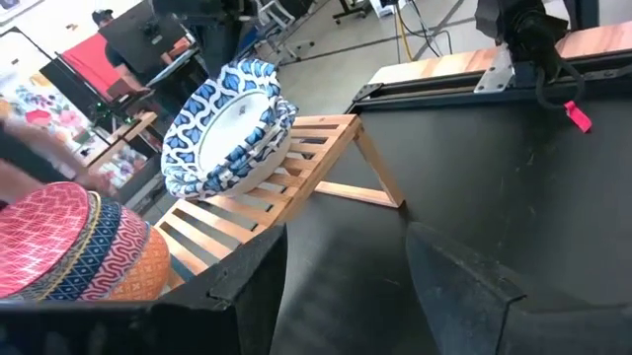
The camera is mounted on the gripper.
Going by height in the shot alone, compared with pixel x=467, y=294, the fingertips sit higher.
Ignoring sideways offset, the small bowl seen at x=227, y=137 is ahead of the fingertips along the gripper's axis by 32 cm.
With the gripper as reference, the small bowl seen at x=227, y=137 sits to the left.
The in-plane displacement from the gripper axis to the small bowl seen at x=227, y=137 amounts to 13 cm left and 4 cm down.
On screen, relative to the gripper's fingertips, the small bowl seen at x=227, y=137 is higher.
